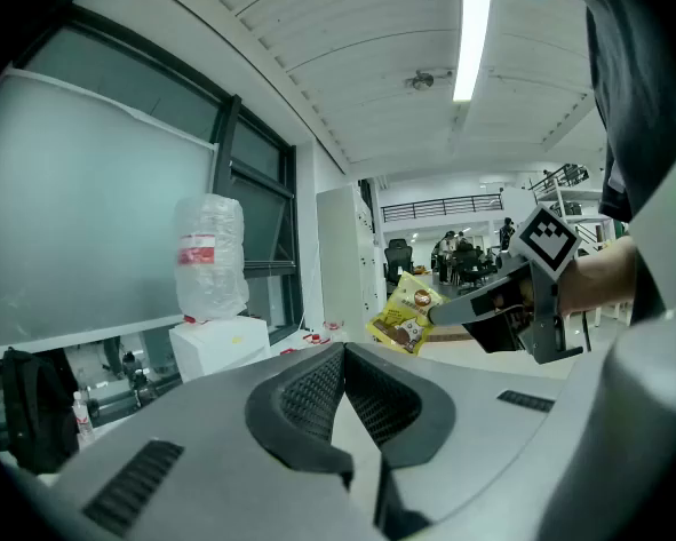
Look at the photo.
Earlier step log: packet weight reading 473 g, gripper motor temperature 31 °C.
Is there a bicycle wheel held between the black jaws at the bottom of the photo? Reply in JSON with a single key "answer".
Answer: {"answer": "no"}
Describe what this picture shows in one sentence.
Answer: In a bright indoor workspace, a person uses a hand-held gripper to hold up a yellow packet, seen from a camera above another pair of black gripper jaws.
Where along the depth axis is the spot at pixel [323, 275], counting from the camera?
Answer: 6.0 feet
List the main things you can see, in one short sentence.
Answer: There is a yellow packet, a hand-held gripper with a black and white marker, a large clear plastic bottle, a white box, a black backpack, windows and office chairs.
What depth would a depth sensor at the camera report for the spot at pixel [429, 127]?
Answer: 6.3 feet
Next: depth of the spot at pixel [462, 254] minus depth of the spot at pixel [394, 161].
Answer: 1.8 feet
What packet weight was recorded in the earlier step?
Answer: 473 g
Going by depth from the camera, is the packet at [402, 313] the nearer one relative to the spot at pixel [462, 269]? True or false?
Answer: True
